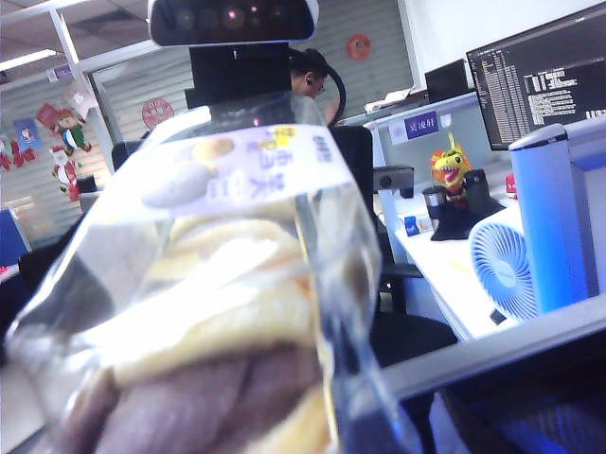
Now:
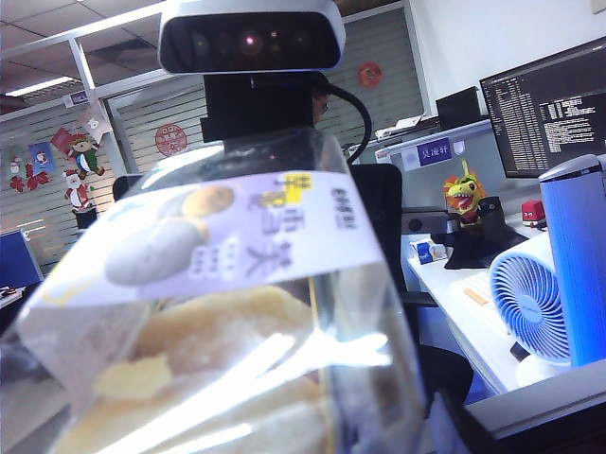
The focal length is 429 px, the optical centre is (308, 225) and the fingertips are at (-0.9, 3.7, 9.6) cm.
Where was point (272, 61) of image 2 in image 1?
[252, 33]
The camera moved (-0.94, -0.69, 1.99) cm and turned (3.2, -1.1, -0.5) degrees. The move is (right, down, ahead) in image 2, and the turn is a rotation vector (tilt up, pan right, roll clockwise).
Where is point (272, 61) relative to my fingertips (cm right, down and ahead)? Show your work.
Match in image 1: (252, 33)
Lens distortion: small
Without the rotation = (252, 33) rotated by (-3.2, 1.1, 0.5) degrees = (263, 61)
Parallax in x = 263 - 272 = -9 px, too small to triangulate
Estimated depth ≈ 17.7 cm
Right of the camera = (x - centre x) * depth / focal length = (272 - 308) * 17.7 / 429 = -1.5 cm
Down from the camera = (y - centre y) * depth / focal length = (61 - 225) * 17.7 / 429 = -6.8 cm
Offset = (right, down, depth) - fingertips = (-1.5, -6.8, 17.7) - (-0.9, 3.7, 9.6) = (-0.6, -10.5, 8.1) cm
Between the fingers? no
